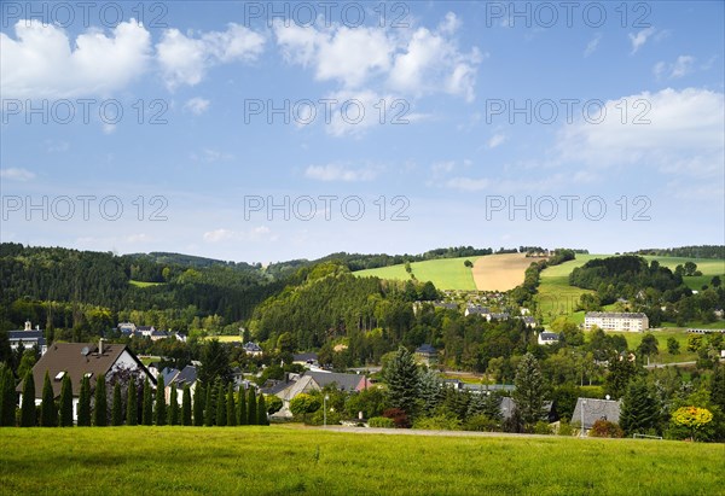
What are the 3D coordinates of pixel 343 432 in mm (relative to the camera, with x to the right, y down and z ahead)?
(-966, 9538, 33375)

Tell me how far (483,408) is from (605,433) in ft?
40.3

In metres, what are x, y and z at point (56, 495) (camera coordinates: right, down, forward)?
(-6.20, 5.01, 13.09)

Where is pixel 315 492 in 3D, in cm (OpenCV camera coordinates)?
(-101, 534, 1408)

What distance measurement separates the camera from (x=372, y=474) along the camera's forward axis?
16.5 meters

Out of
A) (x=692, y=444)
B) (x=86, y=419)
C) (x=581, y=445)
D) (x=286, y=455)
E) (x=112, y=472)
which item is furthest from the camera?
(x=86, y=419)

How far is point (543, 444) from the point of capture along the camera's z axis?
25641mm

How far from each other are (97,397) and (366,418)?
27399 mm

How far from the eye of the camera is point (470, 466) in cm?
1828

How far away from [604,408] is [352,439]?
168 ft

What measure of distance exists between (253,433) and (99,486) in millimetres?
16387

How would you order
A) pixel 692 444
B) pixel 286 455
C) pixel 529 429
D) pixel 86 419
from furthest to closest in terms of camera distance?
pixel 529 429, pixel 86 419, pixel 692 444, pixel 286 455

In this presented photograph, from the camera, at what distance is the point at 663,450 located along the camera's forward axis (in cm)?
2505

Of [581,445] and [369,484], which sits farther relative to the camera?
[581,445]

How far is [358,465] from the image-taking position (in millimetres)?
18266

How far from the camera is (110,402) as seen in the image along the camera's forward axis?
45000 millimetres

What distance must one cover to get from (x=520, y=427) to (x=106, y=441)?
127 feet

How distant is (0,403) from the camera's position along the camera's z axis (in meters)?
36.7

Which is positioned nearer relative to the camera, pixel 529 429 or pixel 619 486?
pixel 619 486

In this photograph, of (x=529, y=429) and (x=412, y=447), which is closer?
(x=412, y=447)

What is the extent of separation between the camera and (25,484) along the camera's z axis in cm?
1419

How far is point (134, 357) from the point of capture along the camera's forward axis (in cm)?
4962

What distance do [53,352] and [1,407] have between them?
1508 centimetres
